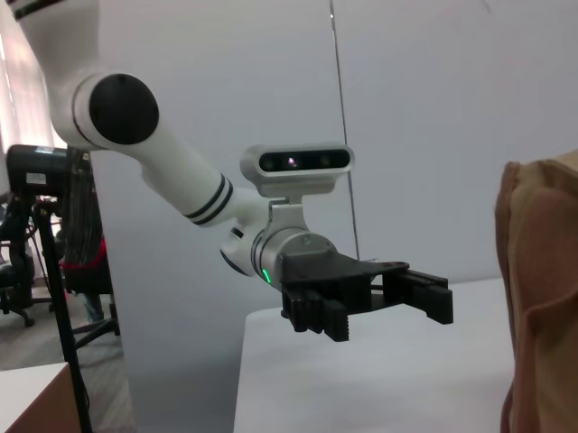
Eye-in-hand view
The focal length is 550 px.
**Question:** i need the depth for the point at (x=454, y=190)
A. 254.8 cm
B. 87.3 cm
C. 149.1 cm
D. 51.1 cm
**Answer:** B.

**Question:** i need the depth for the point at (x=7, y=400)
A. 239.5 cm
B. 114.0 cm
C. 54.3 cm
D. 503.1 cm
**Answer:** B.

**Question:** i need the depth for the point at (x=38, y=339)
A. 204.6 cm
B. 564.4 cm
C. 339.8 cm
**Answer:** C.

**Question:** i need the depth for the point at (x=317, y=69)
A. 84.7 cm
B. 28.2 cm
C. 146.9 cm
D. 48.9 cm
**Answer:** A.

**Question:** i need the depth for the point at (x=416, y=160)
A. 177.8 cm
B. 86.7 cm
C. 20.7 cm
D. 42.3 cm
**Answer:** B.

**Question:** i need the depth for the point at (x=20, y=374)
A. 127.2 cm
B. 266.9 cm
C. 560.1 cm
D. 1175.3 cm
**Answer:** A.

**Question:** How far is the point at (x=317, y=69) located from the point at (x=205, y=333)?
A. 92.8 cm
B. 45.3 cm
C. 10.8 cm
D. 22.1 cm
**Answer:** B.

